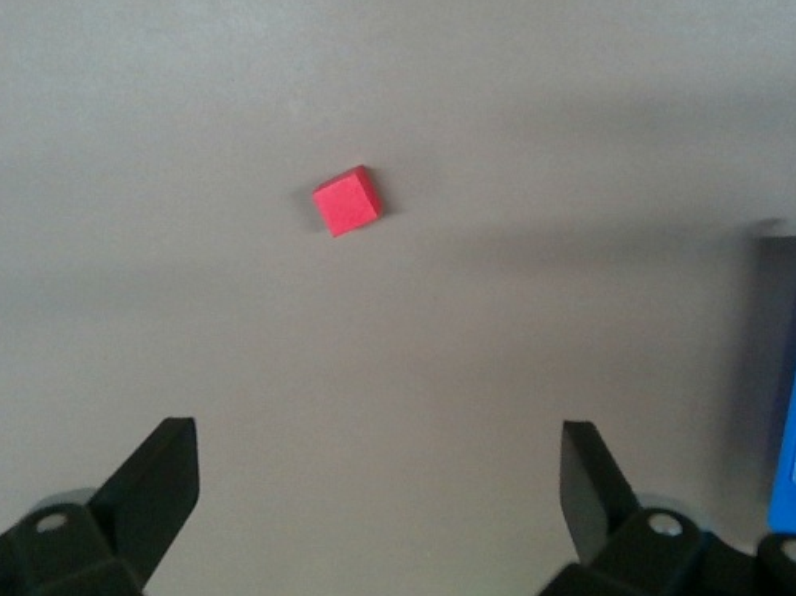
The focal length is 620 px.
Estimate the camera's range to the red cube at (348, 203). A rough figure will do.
42 cm
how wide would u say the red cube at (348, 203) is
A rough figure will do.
4 cm
